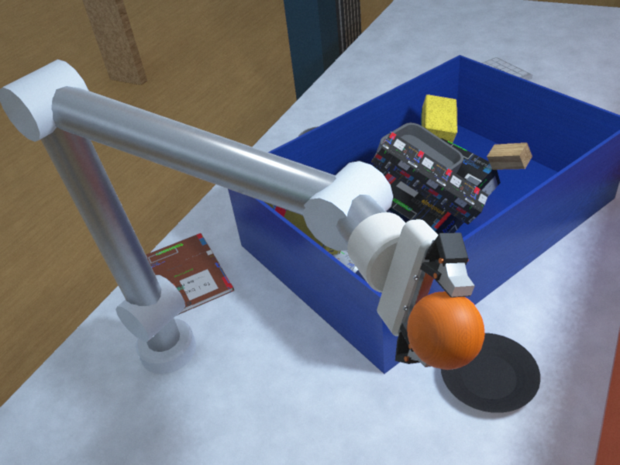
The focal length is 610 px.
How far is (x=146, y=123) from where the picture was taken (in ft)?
2.26

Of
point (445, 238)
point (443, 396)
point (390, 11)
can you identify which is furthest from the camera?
point (390, 11)

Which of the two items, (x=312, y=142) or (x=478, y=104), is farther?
(x=478, y=104)

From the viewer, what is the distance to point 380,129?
126.2 centimetres

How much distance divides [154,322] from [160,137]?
0.33 metres

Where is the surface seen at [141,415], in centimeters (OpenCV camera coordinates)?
(-25.2, 27.4, 91.8)

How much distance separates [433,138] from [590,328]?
42.4 cm

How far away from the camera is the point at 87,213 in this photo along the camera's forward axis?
2.617 ft

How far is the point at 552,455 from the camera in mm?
807

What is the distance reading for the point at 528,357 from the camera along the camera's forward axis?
905 mm

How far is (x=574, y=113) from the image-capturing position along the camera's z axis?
3.769 feet

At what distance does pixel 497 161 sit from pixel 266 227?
0.42 m

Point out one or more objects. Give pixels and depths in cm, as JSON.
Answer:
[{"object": "box", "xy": [430, 178], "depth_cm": 98.5}, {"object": "block", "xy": [509, 156], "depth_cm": 104.5}, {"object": "sponge", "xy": [440, 116], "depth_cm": 118.0}, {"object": "book", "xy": [191, 270], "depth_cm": 113.0}]

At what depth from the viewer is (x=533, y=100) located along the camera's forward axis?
1210 mm

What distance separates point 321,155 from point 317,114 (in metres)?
0.36

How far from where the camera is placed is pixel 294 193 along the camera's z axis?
0.66 m

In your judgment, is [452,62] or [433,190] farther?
[452,62]

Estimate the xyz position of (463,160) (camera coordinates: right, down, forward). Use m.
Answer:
(0.283, -0.132, 1.128)
